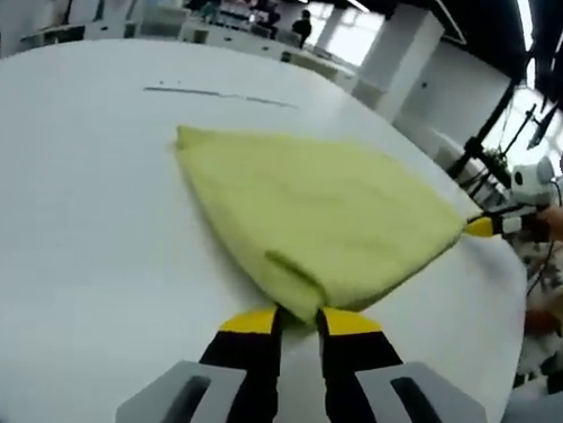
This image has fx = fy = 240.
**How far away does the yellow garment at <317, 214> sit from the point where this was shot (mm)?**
195 millimeters

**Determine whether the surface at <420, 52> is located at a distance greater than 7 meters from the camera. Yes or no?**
no

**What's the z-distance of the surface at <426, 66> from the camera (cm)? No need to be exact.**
364 centimeters

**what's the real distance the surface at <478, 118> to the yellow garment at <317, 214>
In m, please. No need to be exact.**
4.90 meters

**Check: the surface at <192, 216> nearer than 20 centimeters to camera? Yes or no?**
yes

